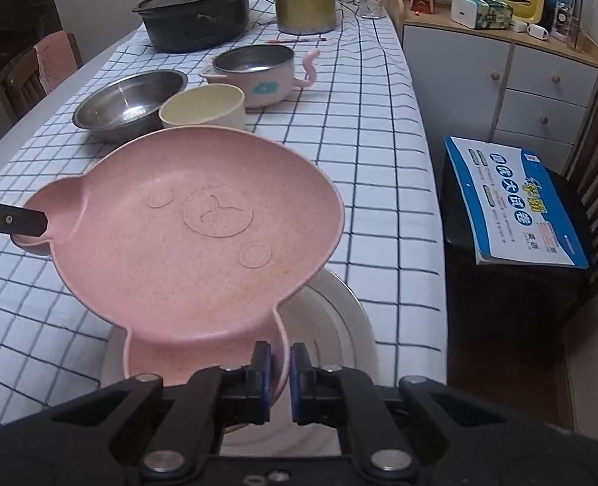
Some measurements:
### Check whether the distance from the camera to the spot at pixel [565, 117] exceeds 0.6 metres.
yes

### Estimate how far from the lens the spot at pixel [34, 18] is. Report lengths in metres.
2.321

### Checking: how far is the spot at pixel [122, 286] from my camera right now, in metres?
0.183

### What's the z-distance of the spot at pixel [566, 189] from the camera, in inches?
33.4

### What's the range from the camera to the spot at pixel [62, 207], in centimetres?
20.7

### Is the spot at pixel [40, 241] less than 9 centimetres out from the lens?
no

